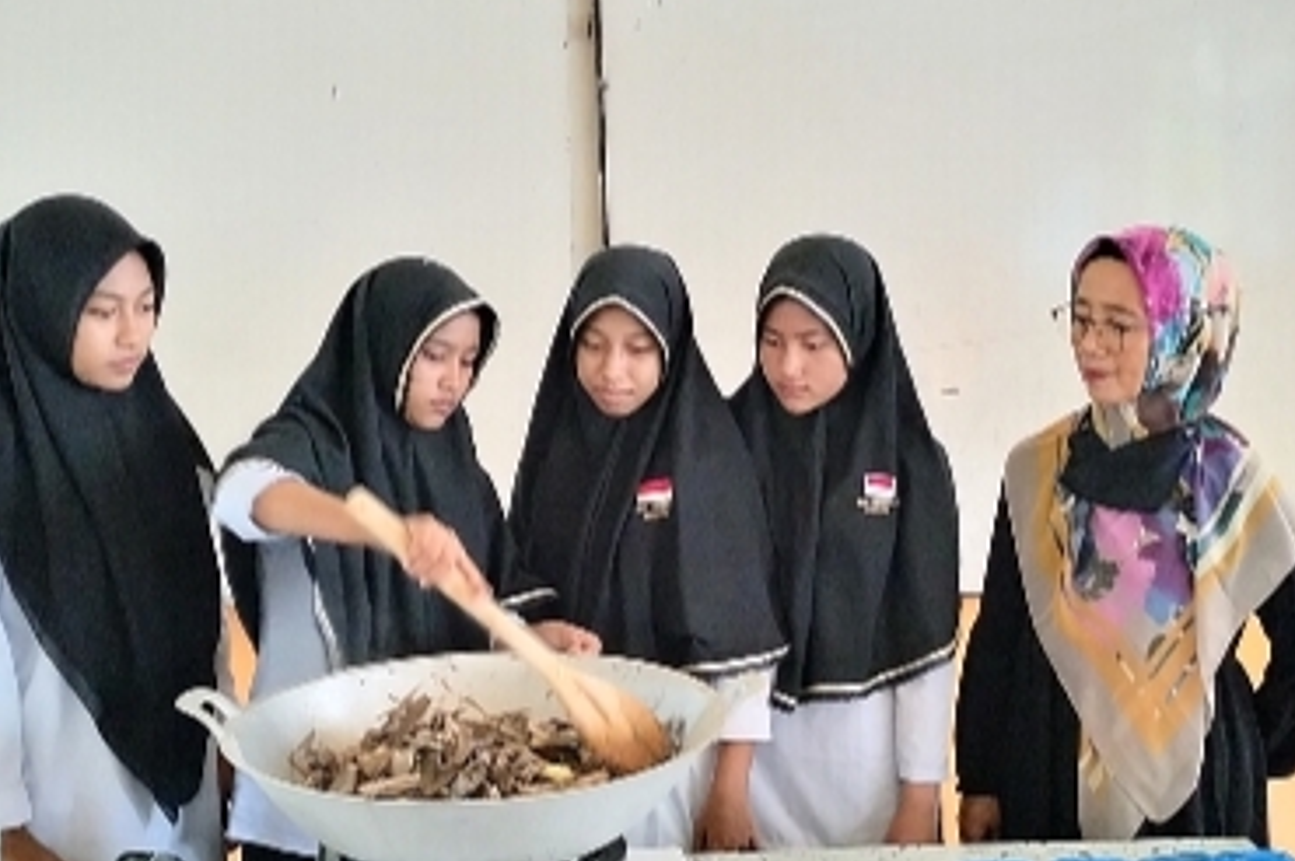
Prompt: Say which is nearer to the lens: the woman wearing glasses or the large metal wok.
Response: The large metal wok

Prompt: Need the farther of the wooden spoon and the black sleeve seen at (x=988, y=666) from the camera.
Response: The black sleeve

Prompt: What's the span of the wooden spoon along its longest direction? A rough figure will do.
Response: 0.4 m

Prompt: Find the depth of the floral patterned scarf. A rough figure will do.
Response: 3.0 m

